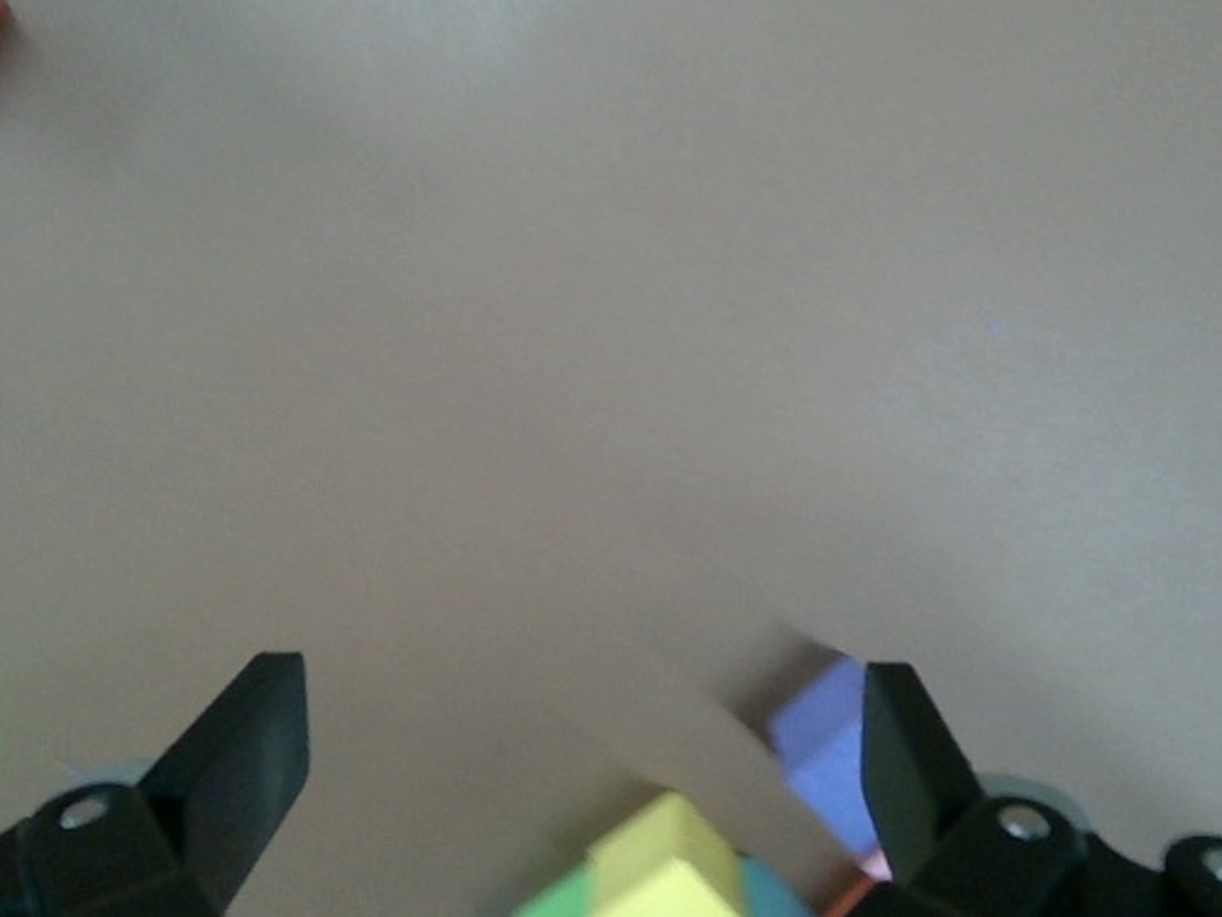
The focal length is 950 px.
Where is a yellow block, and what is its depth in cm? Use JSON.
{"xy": [668, 874], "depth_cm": 49.0}
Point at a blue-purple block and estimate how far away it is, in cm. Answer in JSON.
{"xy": [815, 734], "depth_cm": 49.8}
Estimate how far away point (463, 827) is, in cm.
55.1
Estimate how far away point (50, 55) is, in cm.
48.8
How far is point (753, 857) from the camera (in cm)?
55.1
